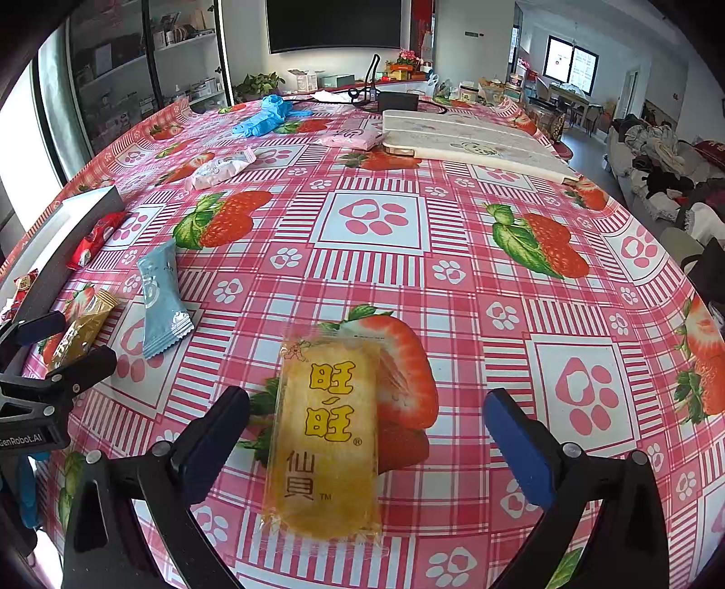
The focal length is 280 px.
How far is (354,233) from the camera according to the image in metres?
0.176

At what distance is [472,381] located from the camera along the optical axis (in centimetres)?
11.8

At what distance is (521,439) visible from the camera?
71 mm

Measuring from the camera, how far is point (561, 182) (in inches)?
9.69

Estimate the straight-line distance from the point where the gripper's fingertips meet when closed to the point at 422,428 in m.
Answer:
0.035

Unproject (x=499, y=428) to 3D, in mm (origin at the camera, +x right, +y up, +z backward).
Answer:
(49, -43, -87)

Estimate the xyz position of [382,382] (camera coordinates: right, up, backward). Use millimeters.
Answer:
(8, -31, -118)

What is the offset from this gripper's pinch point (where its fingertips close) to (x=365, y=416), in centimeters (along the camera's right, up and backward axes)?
(-0.1, -0.2, 3.3)

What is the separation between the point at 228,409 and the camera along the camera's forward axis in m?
0.085

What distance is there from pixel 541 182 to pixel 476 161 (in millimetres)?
81

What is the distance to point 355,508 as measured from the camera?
0.253ft

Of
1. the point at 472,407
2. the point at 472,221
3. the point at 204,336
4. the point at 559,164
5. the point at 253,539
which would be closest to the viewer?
the point at 253,539

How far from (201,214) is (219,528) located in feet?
0.743

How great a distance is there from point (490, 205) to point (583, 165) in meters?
3.100

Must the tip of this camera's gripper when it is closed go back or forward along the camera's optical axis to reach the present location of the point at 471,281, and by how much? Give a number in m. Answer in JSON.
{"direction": "forward", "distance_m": 0.023}

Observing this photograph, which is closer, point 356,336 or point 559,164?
point 356,336

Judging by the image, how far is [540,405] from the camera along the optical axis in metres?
0.108

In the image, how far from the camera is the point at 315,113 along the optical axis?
1.269ft

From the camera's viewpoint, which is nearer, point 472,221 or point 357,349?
point 357,349

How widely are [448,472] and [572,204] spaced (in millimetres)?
290

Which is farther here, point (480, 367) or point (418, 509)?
point (480, 367)

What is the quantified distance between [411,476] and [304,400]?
51mm

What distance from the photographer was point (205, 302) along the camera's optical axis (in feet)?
0.474

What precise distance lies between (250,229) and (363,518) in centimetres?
18.5

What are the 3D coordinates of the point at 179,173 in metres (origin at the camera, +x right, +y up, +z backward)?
(-0.234, 0.173, -0.264)

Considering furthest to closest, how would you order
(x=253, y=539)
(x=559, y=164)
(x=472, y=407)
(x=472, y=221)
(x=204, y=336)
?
(x=559, y=164)
(x=472, y=221)
(x=204, y=336)
(x=472, y=407)
(x=253, y=539)

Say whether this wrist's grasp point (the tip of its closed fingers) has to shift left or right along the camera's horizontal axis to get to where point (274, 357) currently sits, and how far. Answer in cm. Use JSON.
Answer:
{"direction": "left", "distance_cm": 4.3}
